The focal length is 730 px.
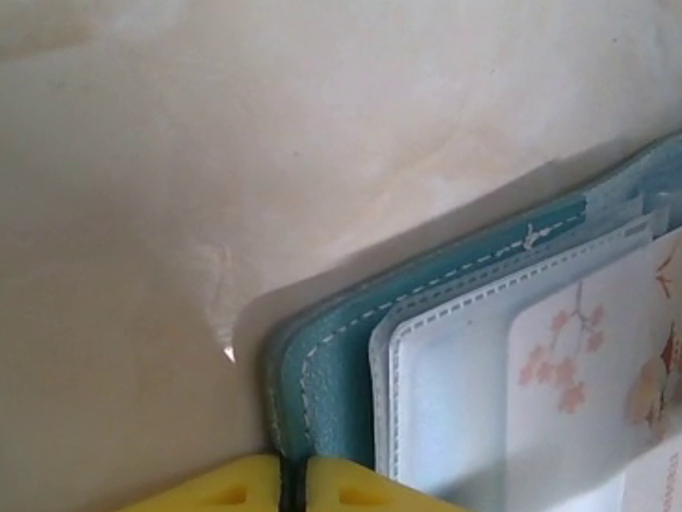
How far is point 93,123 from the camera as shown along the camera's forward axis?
0.07 meters

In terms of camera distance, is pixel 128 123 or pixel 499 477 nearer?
pixel 128 123

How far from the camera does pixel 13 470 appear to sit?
2.77 inches

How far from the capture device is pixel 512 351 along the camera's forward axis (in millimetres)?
105

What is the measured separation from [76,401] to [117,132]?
2.8 cm

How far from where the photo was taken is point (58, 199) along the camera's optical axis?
65 millimetres

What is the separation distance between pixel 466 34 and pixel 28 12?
56 millimetres

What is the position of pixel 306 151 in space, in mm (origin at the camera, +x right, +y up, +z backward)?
(-4, 12, -83)

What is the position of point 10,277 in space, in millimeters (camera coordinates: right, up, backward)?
(-30, -2, -65)

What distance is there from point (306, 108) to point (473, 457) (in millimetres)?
56

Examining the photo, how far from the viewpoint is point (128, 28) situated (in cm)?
6.5

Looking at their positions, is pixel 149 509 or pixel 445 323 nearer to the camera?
pixel 149 509

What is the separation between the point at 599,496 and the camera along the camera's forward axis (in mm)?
133

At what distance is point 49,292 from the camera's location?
67mm

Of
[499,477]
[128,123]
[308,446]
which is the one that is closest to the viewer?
[128,123]

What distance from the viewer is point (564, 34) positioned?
4.26 inches

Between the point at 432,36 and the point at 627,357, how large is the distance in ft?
0.22

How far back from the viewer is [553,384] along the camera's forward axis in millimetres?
113

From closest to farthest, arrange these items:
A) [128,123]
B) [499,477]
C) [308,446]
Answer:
[128,123] < [308,446] < [499,477]

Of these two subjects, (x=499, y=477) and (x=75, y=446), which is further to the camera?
(x=499, y=477)

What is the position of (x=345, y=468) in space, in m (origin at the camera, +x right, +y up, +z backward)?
(0.000, -0.025, -0.086)
